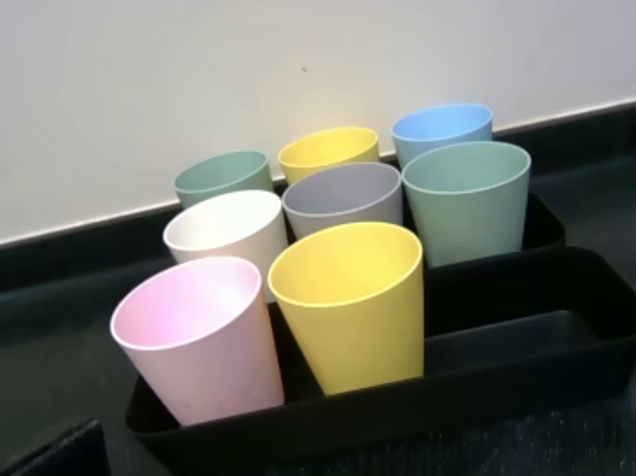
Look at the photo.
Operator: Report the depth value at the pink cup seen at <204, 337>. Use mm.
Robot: It's 245 mm away.
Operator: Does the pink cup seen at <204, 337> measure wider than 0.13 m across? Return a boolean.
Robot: false
